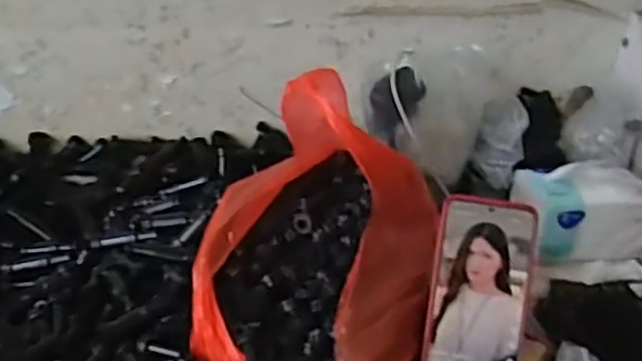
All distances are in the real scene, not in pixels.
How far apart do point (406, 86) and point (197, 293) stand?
327 millimetres

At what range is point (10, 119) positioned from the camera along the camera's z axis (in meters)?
0.820

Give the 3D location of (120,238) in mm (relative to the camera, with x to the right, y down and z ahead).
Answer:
(-202, 58, 697)

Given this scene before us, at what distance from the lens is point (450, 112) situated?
82.7 cm

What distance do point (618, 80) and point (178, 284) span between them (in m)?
0.668

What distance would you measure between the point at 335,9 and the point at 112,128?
0.307m

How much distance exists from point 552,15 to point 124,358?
2.193ft

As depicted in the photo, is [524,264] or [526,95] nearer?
[524,264]

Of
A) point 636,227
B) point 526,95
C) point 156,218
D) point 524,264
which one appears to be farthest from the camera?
point 526,95

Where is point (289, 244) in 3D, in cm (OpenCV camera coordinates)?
(-2.8, 5.8, 62.2)

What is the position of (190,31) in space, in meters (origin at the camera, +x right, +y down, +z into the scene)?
(-0.153, -0.173, 0.814)

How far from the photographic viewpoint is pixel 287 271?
0.606 metres

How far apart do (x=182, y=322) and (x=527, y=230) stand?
0.983ft

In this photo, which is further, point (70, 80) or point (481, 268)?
point (70, 80)

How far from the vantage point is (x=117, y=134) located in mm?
854

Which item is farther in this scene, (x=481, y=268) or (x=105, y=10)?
(x=105, y=10)

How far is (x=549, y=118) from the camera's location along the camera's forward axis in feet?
3.053

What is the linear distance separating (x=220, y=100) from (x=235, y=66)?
4.8 centimetres

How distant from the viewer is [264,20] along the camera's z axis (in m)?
0.824

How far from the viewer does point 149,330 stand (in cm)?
58.2

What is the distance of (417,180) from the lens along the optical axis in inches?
25.49

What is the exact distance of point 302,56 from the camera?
85.1 cm

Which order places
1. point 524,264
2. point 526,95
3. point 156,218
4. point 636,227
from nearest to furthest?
point 524,264 → point 156,218 → point 636,227 → point 526,95
